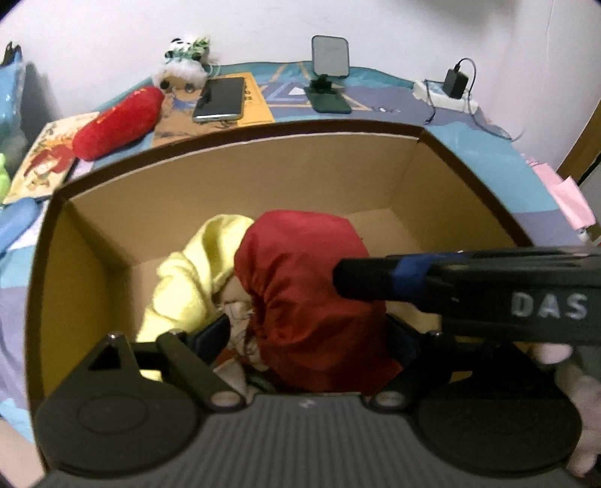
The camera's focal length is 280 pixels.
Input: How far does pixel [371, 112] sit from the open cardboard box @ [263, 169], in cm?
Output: 34.9 cm
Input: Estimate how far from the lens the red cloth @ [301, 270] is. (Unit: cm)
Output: 13.2 cm
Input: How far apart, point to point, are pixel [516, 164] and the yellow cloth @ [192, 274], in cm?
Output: 63.6 cm
